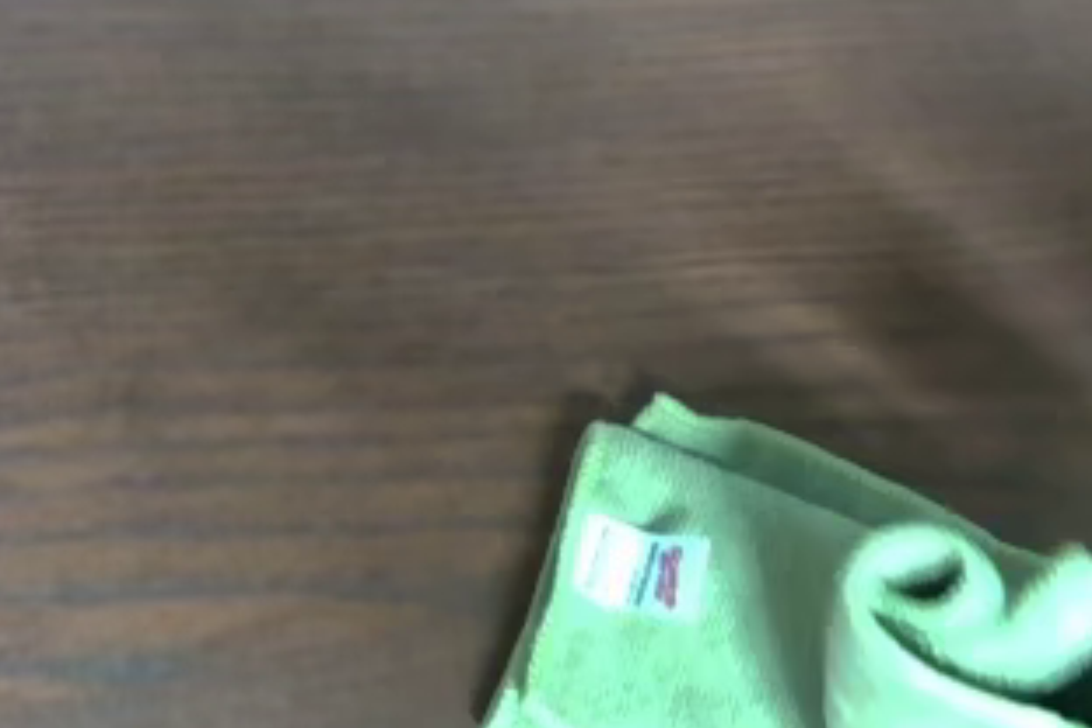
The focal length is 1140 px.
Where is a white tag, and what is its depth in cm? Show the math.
Location: (645, 572)
Endpoints: (579, 556), (702, 583)
Span in pixels = sqrt((702 - 579)**2 + (583 - 556)**2) = 126 px
True span ~ 3.2 cm
Distance from the camera = focal length * true span / span in pixels = 1140 * 3.2 / 126 = 29.0 cm
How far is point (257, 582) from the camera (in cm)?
28.7
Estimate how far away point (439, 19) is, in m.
0.344
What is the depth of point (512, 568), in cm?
30.4
